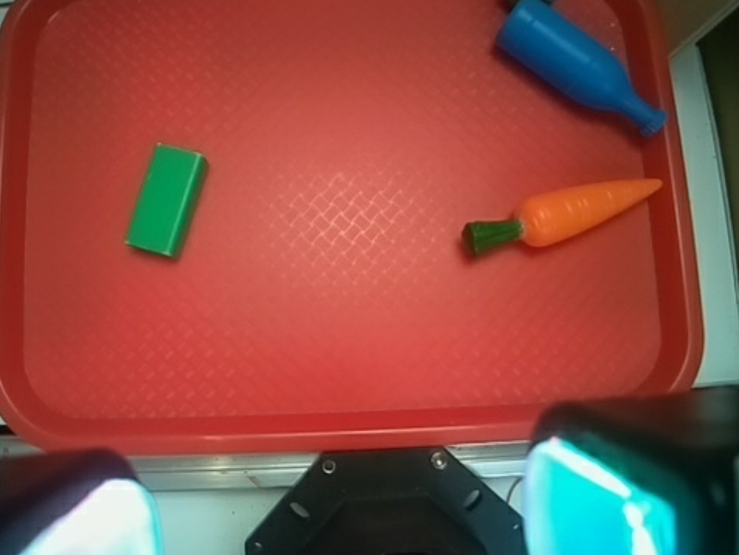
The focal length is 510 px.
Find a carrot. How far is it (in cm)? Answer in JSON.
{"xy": [552, 217], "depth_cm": 28.7}
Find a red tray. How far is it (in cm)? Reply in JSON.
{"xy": [338, 82], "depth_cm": 30.9}
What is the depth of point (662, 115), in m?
0.294
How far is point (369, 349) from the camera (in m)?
0.295
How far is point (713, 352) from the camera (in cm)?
30.2
